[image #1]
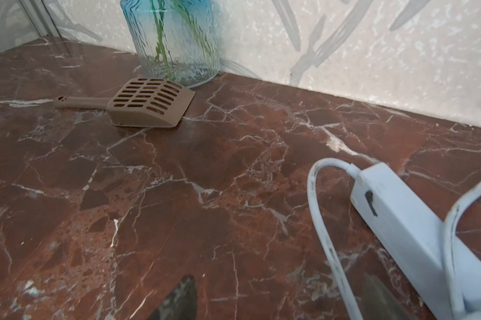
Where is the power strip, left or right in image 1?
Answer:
right
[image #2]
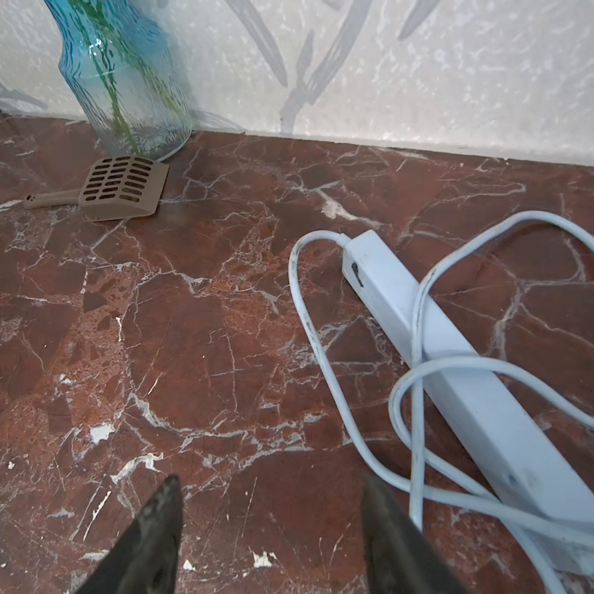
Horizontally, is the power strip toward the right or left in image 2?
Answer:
right
